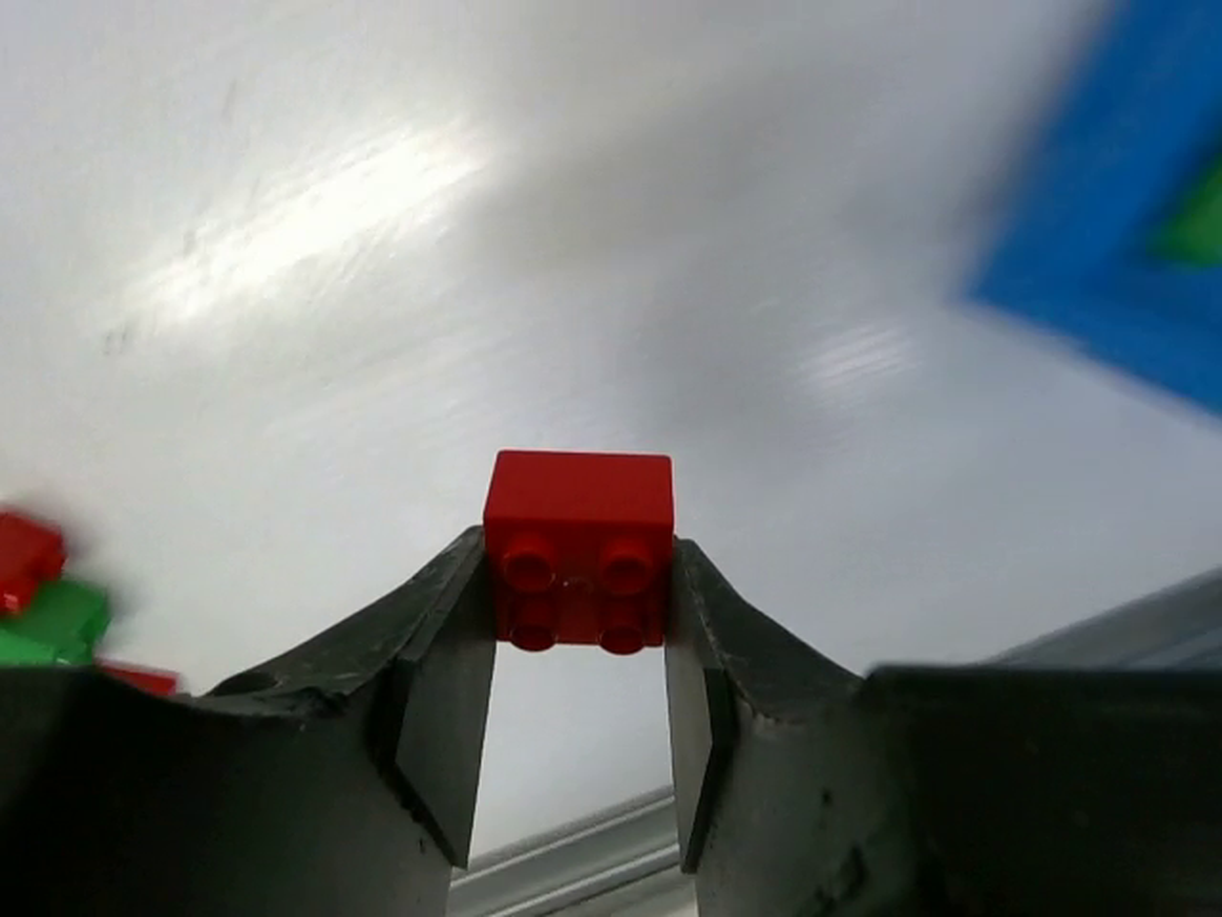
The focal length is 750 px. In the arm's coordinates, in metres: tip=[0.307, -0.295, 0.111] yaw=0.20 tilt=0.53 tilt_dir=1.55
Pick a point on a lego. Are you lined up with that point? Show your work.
Lego: at (579, 524)
Going straight down, the gripper lands at: (580, 549)
Gap right in the picture: about -0.001 m
Gap up in the picture: about 0.014 m
Picture right, in the arm's axes = (cos(yaw), sin(yaw)) = (cos(0.20), sin(0.20)) = (0.980, 0.199)
Picture up, in the arm's axes = (-sin(yaw), cos(yaw)) = (-0.199, 0.980)
Move = gap right * picture right + gap up * picture up = -0.001 * (0.980, 0.199) + 0.014 * (-0.199, 0.980) = (-0.004, 0.014) m
Goal = tip + move = (0.307, -0.295) + (-0.004, 0.014) = (0.303, -0.281) m
Distance to move = sqrt((-0.004)^2 + 0.014^2) = 0.015 m
Lined up (within 0.02 m)? 0.015 < 0.02, so yes
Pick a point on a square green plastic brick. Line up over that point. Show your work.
Square green plastic brick: at (65, 619)
Going straight down, the gripper lands at: (580, 549)
Gap right in the picture: about -0.153 m
Gap up in the picture: about -0.058 m
Picture right, in the arm's axes = (cos(yaw), sin(yaw)) = (cos(0.20), sin(0.20)) = (0.980, 0.199)
Picture up, in the arm's axes = (-sin(yaw), cos(yaw)) = (-0.199, 0.980)
Move = gap right * picture right + gap up * picture up = -0.153 * (0.980, 0.199) + (-0.058) * (-0.199, 0.980) = (-0.138, -0.087) m
Goal = tip + move = (0.307, -0.295) + (-0.138, -0.087) = (0.169, -0.382) m
Distance to move = sqrt((-0.138)^2 + (-0.087)^2) = 0.163 m
Lined up to begin with (within 0.02 m)? 0.163 >= 0.02, so no
